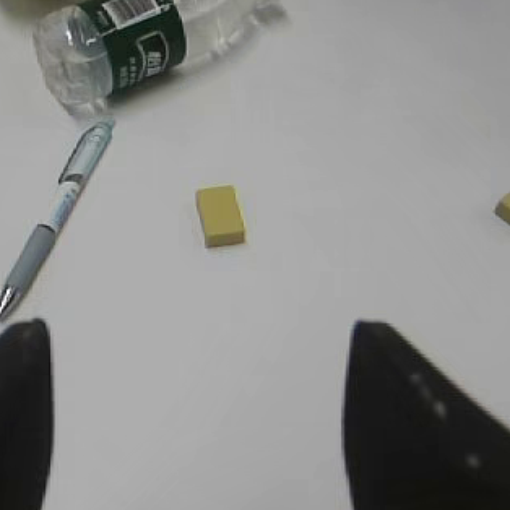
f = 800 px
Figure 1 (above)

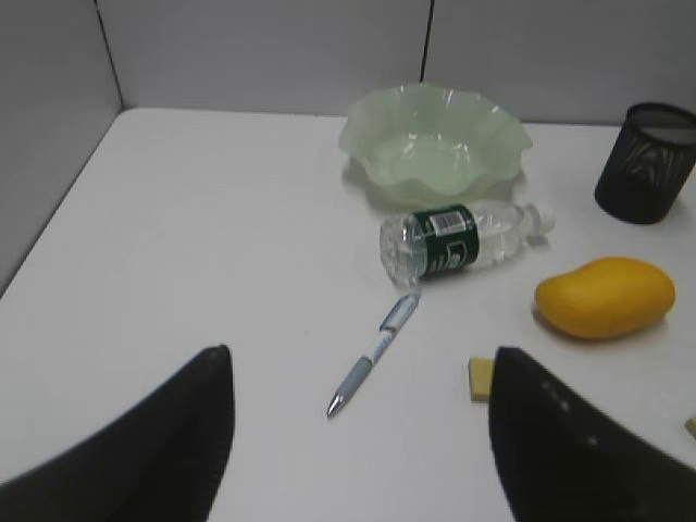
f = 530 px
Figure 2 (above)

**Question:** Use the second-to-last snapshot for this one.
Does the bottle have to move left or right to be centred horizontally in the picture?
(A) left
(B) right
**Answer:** B

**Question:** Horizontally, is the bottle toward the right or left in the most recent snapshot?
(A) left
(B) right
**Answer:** B

